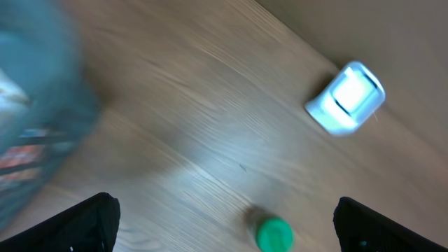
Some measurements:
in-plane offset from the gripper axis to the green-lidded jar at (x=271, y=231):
right by 8.1 cm, down by 26.3 cm
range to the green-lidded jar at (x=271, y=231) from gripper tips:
34.1 cm
